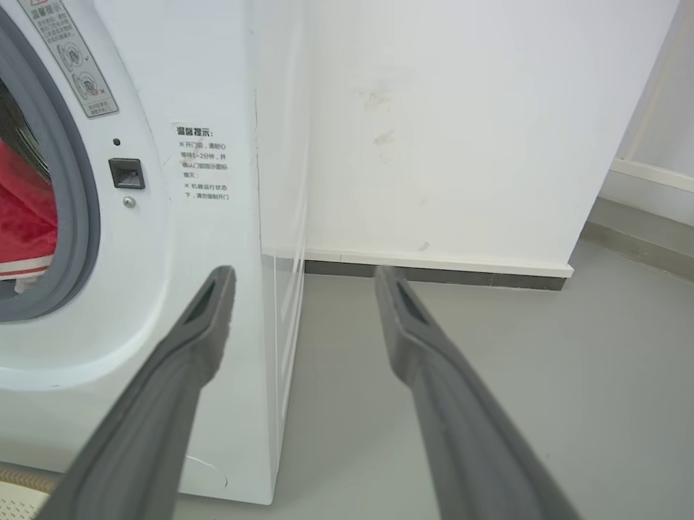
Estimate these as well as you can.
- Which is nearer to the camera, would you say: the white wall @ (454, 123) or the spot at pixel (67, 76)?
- the spot at pixel (67, 76)
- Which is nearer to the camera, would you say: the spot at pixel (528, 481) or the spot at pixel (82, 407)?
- the spot at pixel (528, 481)
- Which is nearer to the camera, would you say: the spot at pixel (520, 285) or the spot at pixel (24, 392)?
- the spot at pixel (24, 392)
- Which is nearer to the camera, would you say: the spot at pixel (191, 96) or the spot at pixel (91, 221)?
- the spot at pixel (191, 96)
